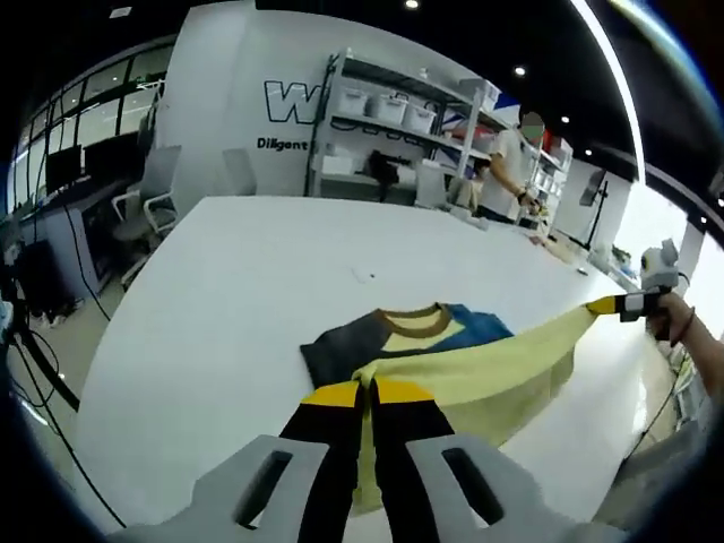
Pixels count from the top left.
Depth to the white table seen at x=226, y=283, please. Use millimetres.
358 millimetres
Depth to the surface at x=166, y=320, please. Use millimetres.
250 millimetres
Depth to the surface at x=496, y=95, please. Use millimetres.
2034 millimetres
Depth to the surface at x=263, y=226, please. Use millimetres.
589 millimetres
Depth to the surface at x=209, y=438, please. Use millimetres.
148 millimetres
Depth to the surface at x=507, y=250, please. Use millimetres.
861 millimetres
